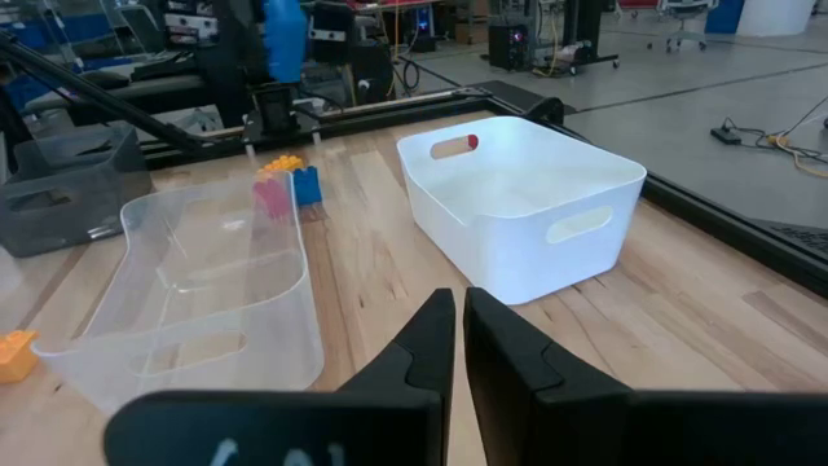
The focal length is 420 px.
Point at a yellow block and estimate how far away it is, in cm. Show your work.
Location: (18, 360)
Opposite edges: (18, 330), (18, 381)
Apparent size = 381 - 330 = 51 px
True size ≈ 3.7 cm
Distance from the camera = focal length × true size / apparent size = 420 × 3.7 / 51 = 30.5 cm
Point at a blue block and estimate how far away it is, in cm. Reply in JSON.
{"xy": [305, 176], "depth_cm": 50.7}
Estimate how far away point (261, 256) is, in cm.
40.4
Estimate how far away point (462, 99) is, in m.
0.78
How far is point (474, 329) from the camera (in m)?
0.09
